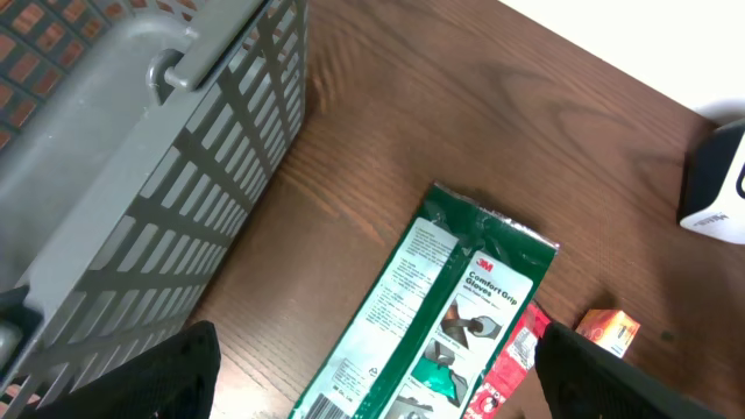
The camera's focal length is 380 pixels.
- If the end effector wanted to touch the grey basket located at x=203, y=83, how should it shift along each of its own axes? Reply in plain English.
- You'd move 7.7 cm left, 4.9 cm up and 10.8 cm forward.
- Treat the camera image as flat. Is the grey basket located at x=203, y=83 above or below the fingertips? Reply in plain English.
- The grey basket located at x=203, y=83 appears above the fingertips in the camera image.
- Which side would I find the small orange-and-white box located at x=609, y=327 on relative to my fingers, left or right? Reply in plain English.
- That's right.
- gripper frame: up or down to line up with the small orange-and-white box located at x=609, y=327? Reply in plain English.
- For pointing at the small orange-and-white box located at x=609, y=327, the required vertical shift in the gripper frame is down.
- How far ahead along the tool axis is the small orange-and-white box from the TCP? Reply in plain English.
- 19.8 cm along the approach axis.
